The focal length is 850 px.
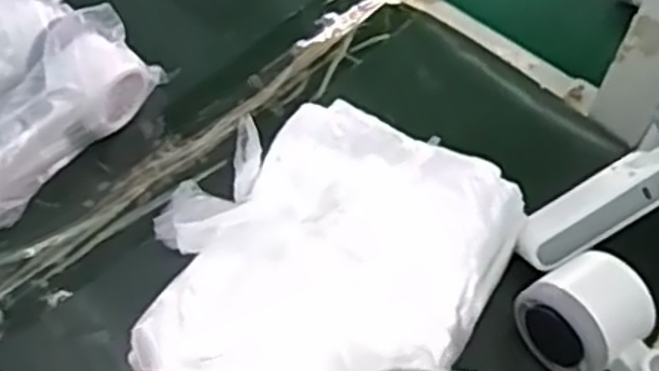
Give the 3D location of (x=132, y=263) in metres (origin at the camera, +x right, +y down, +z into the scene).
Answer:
(-0.123, 0.049, 0.522)

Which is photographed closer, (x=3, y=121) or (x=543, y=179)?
(x=3, y=121)

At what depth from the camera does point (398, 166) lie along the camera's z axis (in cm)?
52.4

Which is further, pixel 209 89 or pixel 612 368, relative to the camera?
pixel 209 89

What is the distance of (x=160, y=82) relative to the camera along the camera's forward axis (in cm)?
61.4

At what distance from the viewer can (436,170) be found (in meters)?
0.525

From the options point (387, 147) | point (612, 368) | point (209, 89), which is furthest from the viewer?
point (209, 89)

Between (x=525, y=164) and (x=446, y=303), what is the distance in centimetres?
14.9

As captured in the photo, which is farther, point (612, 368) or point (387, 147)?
point (387, 147)

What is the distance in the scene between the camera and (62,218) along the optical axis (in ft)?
1.778

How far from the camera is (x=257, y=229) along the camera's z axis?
0.477 meters

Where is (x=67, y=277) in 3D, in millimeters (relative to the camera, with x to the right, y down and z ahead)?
(-162, 57, 515)

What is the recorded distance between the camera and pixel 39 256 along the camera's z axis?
0.520 meters

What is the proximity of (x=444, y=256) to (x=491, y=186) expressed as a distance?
0.189 ft

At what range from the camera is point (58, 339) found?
48.5 cm

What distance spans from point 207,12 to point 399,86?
0.170 metres

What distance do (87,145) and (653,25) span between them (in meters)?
0.373

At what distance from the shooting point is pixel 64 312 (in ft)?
1.632

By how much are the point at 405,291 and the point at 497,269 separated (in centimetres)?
6.4

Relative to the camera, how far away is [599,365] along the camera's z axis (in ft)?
1.587

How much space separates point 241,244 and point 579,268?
0.632ft

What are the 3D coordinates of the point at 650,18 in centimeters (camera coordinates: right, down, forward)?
(19.6, -10.3, 53.9)

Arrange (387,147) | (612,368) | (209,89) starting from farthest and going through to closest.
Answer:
(209,89) → (387,147) → (612,368)
